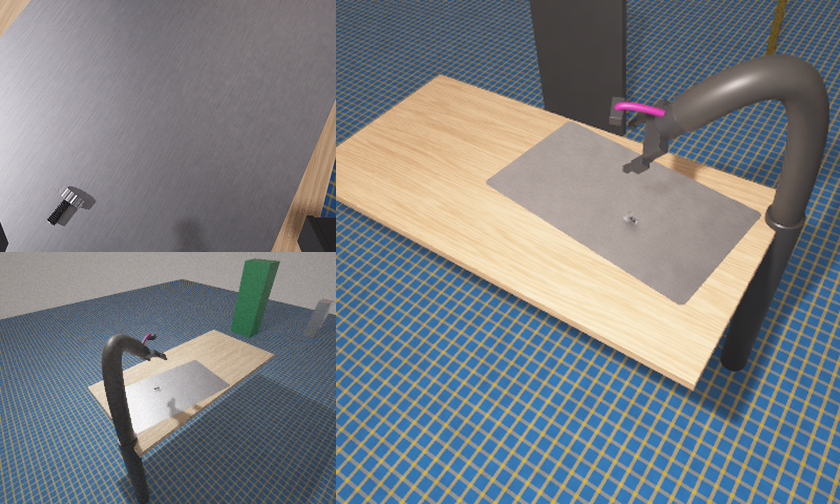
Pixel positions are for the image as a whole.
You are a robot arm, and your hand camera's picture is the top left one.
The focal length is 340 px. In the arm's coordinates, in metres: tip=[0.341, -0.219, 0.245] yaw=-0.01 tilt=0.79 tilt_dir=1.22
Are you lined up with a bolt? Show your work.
Bolt: at (65, 205)
Where the gripper would land if lowered straight down: (77, 190)
Offset right in the picture ~ -0.012 m
Offset up in the picture ~ -0.010 m
Picture right, in the arm's axes = (cos(yaw), sin(yaw)) = (cos(-0.01), sin(-0.01)) = (1.000, -0.010)
Picture up, in the arm's axes = (-sin(yaw), cos(yaw)) = (0.010, 1.000)
Move = offset right * picture right + offset up * picture up = -0.012 * (1.000, -0.010) + (-0.010) * (0.010, 1.000) = (-0.012, -0.010) m
New position = tip + move = (0.341, -0.219) + (-0.012, -0.010) = (0.329, -0.229) m
Distance to move = sqrt((-0.012)**2 + (-0.010)**2) = 0.016 m
Lined up (within 0.02 m)? 0.016 < 0.02, so yes
